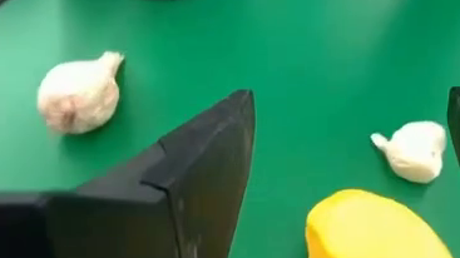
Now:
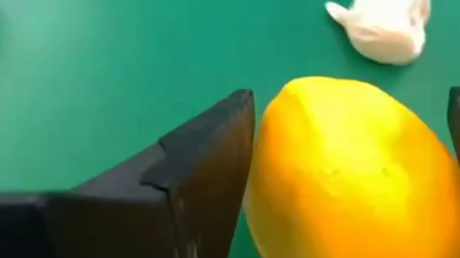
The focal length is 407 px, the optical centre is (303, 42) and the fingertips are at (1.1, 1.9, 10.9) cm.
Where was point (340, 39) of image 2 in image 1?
[381, 161]
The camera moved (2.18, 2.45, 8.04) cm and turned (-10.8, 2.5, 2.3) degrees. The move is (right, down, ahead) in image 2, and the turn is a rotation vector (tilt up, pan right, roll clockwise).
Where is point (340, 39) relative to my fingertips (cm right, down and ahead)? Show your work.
Same point in image 1: (381, 161)
Lens distortion: small
Corrected for the turn = (381, 161) rotated by (10.8, -2.5, -2.3) degrees = (363, 78)
Disparity in y = 78 − 39 = 39 px
Pixels from centre = 78 − 42 = 36 px
Depth = (focal length × move down − pixels from centre × move ahead) / disparity = (407 × 2.45 − 36 × 8.04) / 39 = (997.15 − 289.44) / 39 = 707.71 / 39 = 18.1 cm
Right of the camera = (x − centre x) × depth / focal length = (340 − 303) × 18.1 / 407 = 1.6 cm
Down from the camera = (y − centre y) × depth / focal length = (39 − 42) × 18.1 / 407 = -0.1 cm
Offset = (right, down, depth) − fingertips = (1.6, -0.1, 18.1) − (1.1, 1.9, 10.9) = (0.5, -2.0, 7.2) cm
Would the fingertips close on that exact spot? no
